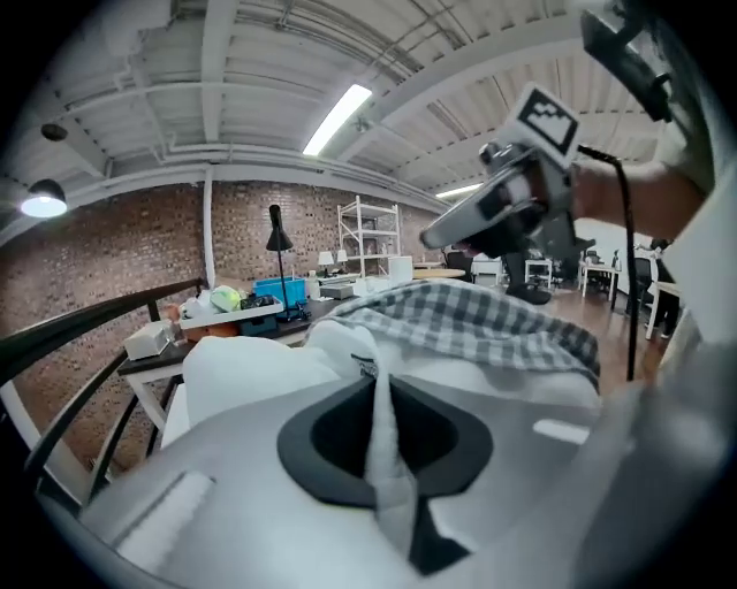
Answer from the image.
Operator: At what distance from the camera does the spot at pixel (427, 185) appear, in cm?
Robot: around 432.4 centimetres
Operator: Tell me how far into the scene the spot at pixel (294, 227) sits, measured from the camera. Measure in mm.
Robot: around 2634 millimetres
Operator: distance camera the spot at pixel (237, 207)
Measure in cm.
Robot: around 203.5 centimetres
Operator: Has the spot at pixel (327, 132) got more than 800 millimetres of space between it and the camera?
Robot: yes
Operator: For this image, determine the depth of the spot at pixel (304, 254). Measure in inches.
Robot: around 110.0 inches
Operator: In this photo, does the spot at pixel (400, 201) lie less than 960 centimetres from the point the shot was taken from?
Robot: yes
